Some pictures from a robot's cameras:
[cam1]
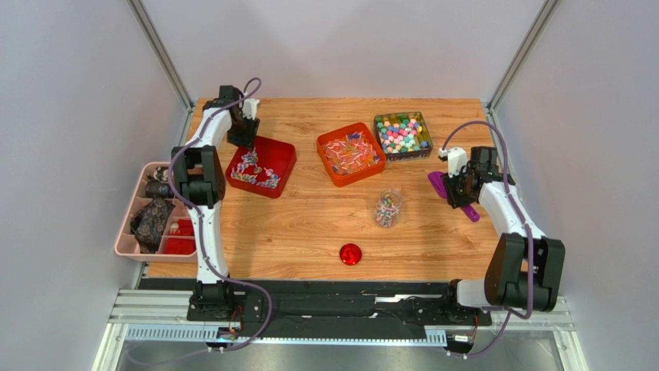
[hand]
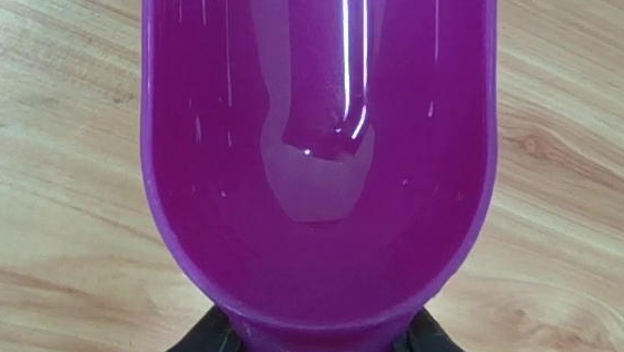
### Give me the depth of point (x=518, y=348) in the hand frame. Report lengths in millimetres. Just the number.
235

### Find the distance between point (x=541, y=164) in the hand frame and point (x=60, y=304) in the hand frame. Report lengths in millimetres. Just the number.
151

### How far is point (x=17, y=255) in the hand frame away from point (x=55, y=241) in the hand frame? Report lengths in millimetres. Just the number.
12

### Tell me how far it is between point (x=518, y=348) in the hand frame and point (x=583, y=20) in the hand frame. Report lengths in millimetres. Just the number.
106

